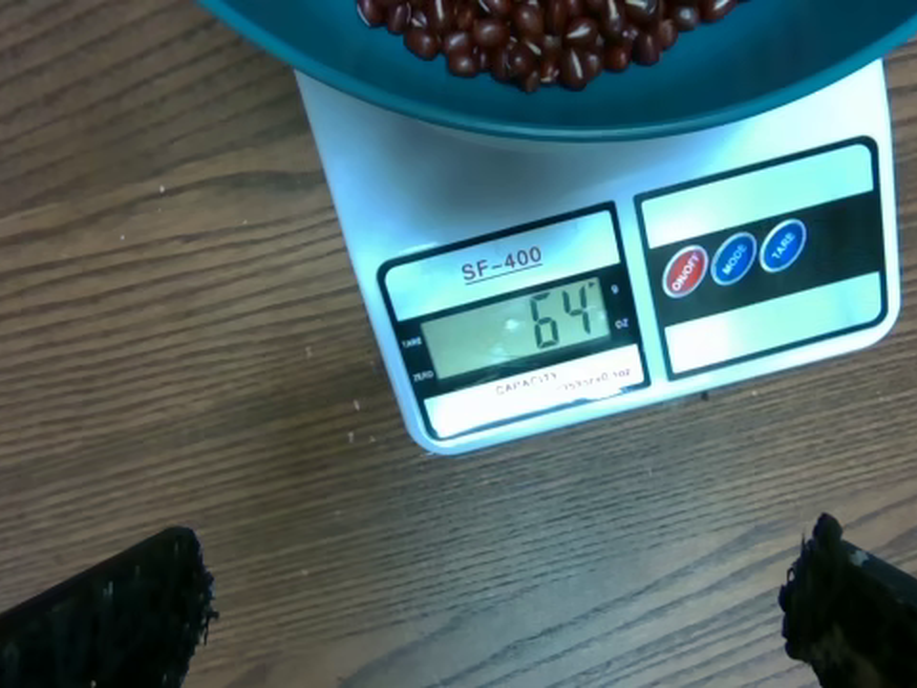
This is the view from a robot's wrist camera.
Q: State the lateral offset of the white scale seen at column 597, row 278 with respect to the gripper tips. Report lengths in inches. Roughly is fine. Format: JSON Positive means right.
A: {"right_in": 1}
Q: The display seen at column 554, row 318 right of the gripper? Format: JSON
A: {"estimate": true}
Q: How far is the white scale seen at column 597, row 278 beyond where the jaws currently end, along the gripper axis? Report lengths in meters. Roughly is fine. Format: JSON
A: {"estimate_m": 0.10}
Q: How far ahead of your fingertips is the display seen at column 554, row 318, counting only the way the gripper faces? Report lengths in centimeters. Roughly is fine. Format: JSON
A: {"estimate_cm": 9}
